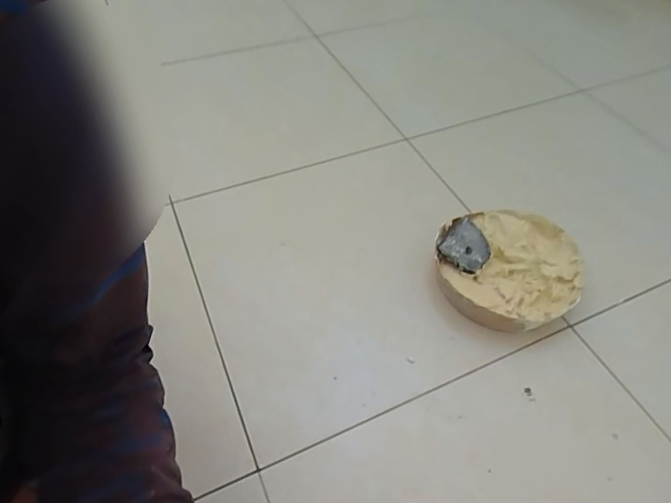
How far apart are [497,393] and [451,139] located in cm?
61.4

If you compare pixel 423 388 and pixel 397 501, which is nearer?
pixel 397 501

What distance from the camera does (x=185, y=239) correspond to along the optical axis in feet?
2.073

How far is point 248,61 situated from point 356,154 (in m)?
0.441

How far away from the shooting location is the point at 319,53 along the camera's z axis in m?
0.948

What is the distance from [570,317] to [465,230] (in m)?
0.168

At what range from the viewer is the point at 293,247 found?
0.654m

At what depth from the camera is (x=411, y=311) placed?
57.6 centimetres

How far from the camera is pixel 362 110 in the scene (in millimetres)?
900

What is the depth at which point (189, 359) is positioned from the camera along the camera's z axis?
0.518 m

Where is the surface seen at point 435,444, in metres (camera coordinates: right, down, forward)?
(0.104, 0.200, 0.472)

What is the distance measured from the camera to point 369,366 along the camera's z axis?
1.732 ft

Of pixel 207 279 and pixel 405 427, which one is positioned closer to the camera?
pixel 405 427

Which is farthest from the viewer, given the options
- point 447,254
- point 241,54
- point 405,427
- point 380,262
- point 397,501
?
point 241,54

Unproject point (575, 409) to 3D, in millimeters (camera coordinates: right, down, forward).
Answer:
(264, 174, 500)

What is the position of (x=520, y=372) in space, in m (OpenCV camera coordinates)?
(0.212, 0.139, 0.524)

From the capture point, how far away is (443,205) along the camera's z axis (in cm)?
71.6

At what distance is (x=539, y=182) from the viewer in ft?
3.600

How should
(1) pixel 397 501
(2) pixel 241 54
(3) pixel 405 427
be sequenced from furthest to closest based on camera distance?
1. (2) pixel 241 54
2. (3) pixel 405 427
3. (1) pixel 397 501

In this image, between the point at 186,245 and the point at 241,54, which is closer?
the point at 186,245

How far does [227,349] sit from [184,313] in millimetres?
78

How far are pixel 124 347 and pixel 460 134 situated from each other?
0.817 metres

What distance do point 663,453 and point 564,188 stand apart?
739mm
